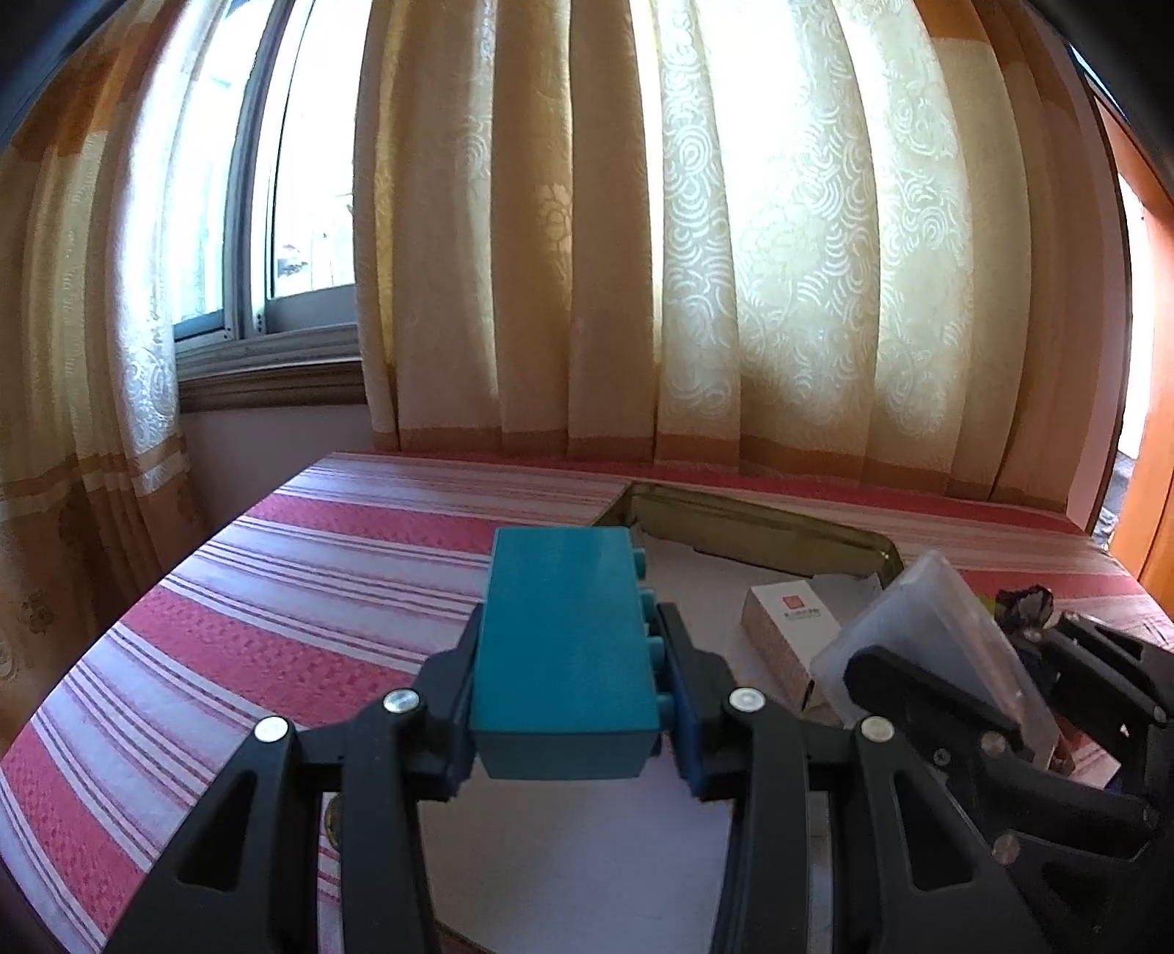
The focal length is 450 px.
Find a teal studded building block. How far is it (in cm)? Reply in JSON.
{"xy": [564, 687], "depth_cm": 8.5}
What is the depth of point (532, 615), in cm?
10.0
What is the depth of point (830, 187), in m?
0.30
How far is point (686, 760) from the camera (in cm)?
7.3
